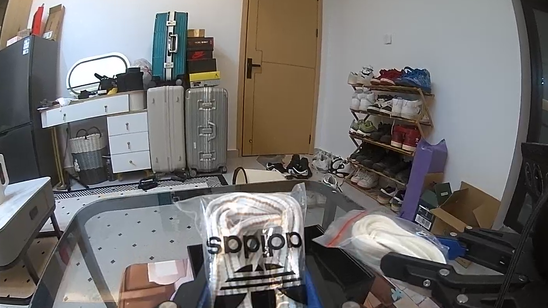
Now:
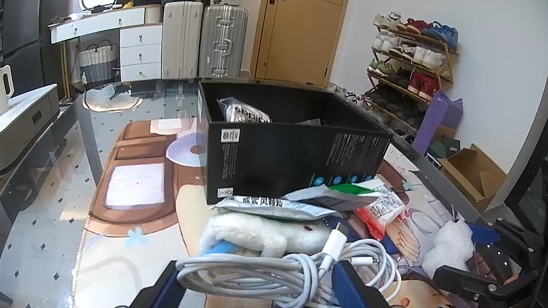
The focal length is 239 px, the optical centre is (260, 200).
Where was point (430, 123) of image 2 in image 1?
[417, 176]
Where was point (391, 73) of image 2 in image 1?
[372, 131]
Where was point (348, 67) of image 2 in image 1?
[330, 131]
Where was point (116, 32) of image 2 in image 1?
[103, 119]
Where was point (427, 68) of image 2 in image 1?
[406, 119]
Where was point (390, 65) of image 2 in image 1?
[370, 122]
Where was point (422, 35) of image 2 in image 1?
[396, 85]
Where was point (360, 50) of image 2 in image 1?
[340, 110]
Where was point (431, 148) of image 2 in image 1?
[423, 200]
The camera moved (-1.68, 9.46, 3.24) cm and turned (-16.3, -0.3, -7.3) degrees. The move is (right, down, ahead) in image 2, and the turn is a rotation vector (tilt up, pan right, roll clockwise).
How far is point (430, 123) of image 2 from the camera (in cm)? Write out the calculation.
In image 1: (417, 176)
Lens distortion: too large to triangulate
Depth by eye ~ 113.3 cm
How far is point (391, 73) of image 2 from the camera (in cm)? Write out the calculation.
In image 1: (372, 131)
Lens distortion: too large to triangulate
Depth by eye ~ 139.6 cm
